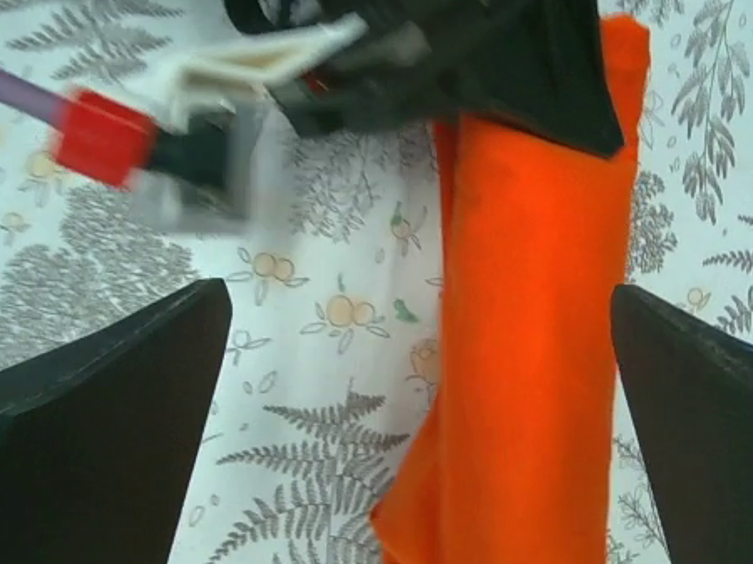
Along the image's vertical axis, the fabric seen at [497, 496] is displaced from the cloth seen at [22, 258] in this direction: down.
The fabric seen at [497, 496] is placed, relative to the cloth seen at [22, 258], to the right in this shot.
